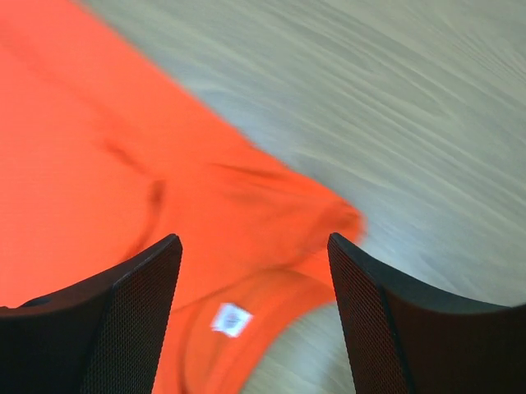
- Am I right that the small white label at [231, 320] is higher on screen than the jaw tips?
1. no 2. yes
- 1.
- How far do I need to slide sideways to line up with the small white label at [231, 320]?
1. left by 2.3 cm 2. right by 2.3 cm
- 1.
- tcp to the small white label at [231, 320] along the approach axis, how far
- 1.8 cm
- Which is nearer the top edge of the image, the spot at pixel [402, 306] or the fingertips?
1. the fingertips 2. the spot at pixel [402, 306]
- 1.
